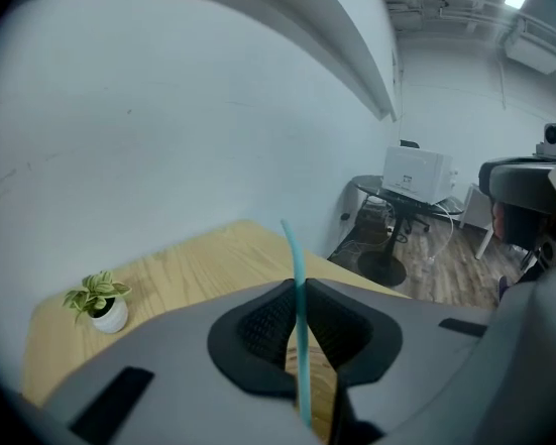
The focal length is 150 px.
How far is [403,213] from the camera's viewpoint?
0.84 metres

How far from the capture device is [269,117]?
387mm

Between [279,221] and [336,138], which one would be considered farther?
[336,138]

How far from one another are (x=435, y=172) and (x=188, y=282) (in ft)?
2.90

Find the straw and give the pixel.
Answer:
[296, 264]

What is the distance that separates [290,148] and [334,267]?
0.41 m

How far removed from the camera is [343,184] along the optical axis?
37.68 inches

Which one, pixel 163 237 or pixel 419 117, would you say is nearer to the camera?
pixel 163 237

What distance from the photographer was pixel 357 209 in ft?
4.86

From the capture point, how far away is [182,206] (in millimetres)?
314

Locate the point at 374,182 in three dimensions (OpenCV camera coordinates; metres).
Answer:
(0.650, -0.267, 0.880)

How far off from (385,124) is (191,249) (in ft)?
7.73

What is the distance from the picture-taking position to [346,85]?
60.7 centimetres

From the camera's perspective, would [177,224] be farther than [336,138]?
No

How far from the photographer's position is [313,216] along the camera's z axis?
77.1 cm

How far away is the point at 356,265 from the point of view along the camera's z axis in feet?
3.82

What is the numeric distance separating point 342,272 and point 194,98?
0.46m

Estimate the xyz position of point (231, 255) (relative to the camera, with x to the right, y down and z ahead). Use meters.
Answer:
(-0.094, 0.068, 0.304)
